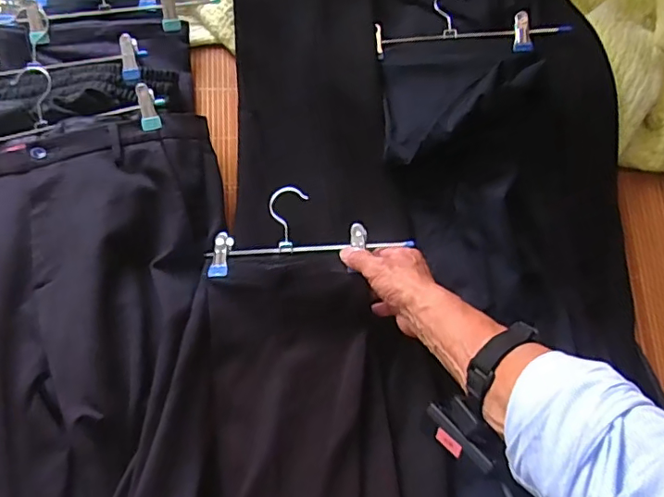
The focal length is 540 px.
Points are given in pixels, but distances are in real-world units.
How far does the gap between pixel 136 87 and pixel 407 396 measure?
1.594 ft

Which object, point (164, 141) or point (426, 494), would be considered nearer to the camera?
point (426, 494)

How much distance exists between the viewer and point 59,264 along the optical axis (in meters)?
0.599

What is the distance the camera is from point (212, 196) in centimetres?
66.5

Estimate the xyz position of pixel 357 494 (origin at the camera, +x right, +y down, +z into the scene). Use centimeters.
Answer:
(2.7, 25.6, 55.8)

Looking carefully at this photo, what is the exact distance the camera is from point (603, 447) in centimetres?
31.4

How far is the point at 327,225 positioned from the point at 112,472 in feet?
1.178

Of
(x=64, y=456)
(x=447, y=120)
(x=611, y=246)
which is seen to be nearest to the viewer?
(x=64, y=456)

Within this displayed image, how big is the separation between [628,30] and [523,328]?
51.2cm

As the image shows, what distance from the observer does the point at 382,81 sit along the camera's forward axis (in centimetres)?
68.6

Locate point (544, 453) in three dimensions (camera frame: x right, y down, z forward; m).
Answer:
(0.136, 0.132, 0.343)

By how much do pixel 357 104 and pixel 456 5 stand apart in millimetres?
203

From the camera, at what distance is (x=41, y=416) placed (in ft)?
1.810

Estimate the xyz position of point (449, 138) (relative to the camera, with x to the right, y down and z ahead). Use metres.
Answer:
(0.139, -0.131, 0.635)

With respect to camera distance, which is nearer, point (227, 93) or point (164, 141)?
point (164, 141)

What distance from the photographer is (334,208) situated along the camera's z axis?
0.677 meters

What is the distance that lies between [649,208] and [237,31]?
606mm

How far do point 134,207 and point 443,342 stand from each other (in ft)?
1.267

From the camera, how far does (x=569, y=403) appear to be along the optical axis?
33.7 centimetres

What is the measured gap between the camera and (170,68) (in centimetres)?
69.8

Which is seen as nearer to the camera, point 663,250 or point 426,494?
point 426,494

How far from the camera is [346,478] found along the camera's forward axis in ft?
1.858

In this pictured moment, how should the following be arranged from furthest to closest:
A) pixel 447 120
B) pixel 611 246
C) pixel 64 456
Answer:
pixel 611 246 → pixel 447 120 → pixel 64 456
